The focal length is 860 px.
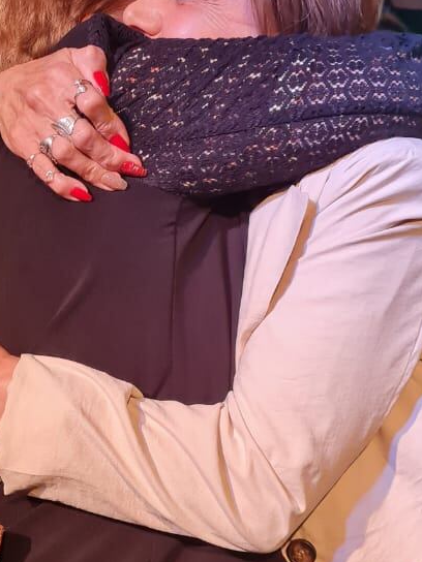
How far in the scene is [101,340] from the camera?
0.85 meters

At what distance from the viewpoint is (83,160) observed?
2.86ft

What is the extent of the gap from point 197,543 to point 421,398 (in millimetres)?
305

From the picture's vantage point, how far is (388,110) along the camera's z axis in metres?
0.86

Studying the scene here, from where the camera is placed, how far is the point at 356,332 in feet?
2.63

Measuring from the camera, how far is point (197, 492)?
0.76 m

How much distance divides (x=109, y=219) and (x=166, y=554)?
0.33 metres

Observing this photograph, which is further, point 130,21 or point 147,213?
point 130,21

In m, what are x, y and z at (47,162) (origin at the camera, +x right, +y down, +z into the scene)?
(-0.17, -0.12, 0.88)

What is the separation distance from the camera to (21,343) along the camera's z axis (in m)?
0.87

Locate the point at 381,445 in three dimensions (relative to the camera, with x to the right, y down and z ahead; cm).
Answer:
(19, 18, 94)

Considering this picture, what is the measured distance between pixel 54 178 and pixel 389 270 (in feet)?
1.12

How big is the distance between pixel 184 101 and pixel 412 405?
407 millimetres

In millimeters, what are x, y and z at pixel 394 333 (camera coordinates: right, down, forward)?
(177, 51, 835)

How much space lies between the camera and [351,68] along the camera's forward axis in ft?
2.82

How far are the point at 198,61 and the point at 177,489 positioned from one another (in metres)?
0.43

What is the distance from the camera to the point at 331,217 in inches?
33.7

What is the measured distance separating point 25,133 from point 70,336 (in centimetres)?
22

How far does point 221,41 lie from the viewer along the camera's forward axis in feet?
2.96

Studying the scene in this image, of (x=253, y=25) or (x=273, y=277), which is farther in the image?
(x=253, y=25)
